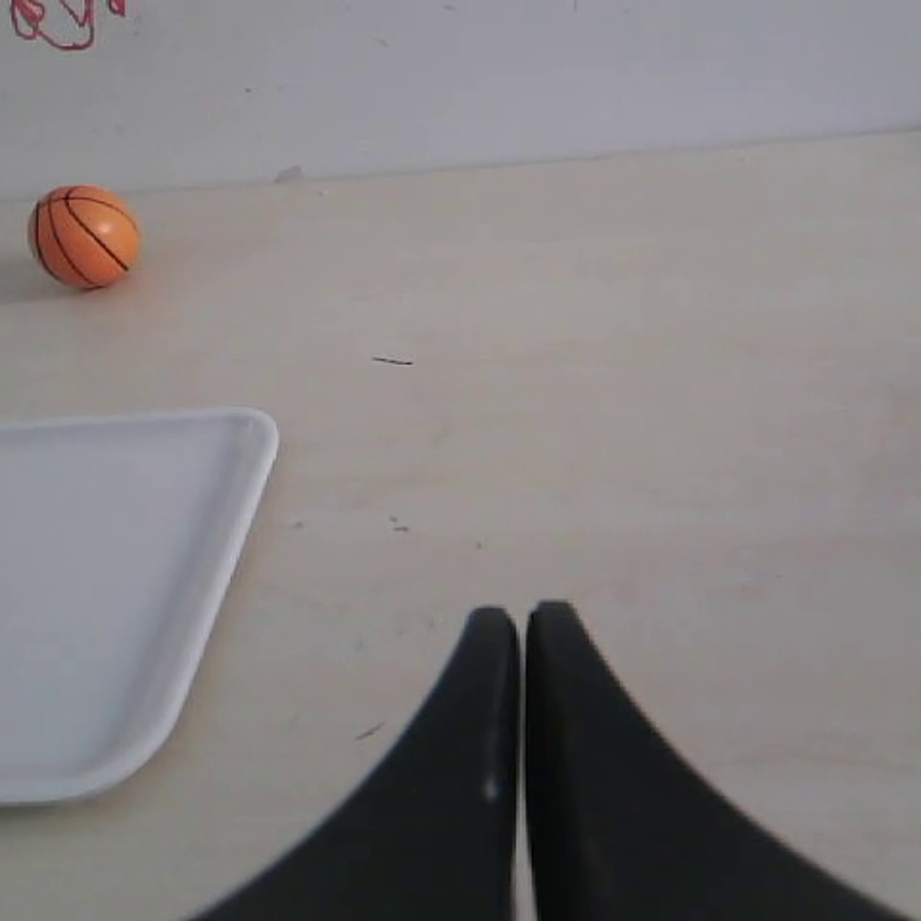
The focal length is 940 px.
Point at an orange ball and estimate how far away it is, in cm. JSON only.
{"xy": [81, 229], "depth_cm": 53.8}
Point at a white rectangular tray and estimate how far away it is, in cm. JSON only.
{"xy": [75, 545], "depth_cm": 38.9}
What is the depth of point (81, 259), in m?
0.542
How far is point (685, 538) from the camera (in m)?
0.356
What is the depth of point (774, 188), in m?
0.587
